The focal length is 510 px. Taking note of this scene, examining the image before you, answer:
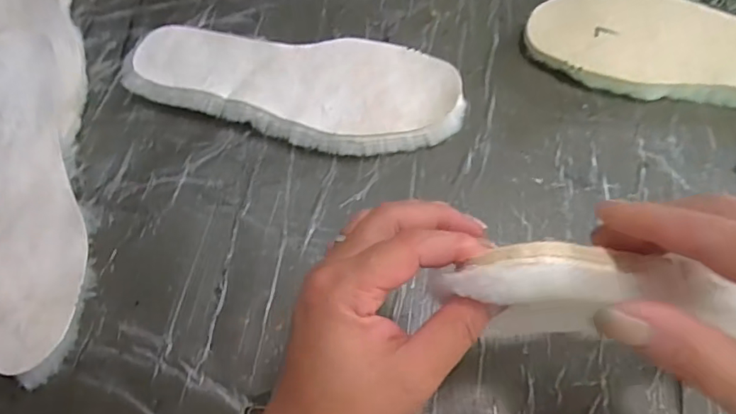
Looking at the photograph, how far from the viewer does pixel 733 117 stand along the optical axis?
0.421 m

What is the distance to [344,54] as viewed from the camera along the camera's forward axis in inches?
17.63

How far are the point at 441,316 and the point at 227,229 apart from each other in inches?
9.37

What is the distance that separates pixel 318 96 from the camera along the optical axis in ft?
1.411

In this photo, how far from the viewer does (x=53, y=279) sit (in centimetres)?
36.8

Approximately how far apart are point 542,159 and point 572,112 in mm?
53

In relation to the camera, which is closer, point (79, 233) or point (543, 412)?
point (543, 412)

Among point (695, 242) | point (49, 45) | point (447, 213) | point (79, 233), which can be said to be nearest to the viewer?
point (695, 242)

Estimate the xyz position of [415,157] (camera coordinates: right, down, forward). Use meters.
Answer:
(0.039, -0.042, 0.426)

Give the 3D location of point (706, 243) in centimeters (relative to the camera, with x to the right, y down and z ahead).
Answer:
(12.0, 1.3, 18.1)

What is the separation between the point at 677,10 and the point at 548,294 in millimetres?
357

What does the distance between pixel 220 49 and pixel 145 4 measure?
109mm

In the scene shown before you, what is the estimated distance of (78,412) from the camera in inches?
13.78

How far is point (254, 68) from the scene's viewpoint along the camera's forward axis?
17.42 inches

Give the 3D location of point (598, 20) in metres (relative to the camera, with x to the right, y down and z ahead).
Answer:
(0.199, -0.161, 0.440)

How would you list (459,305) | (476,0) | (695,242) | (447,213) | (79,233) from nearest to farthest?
(695,242) → (459,305) → (447,213) → (79,233) → (476,0)

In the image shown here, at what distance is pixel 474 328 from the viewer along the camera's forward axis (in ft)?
0.712

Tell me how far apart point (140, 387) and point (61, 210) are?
0.492 feet

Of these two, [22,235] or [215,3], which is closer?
[22,235]

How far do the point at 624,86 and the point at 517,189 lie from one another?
129 mm

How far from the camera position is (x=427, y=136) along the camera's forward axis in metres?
0.421

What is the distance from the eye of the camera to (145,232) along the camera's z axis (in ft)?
1.315
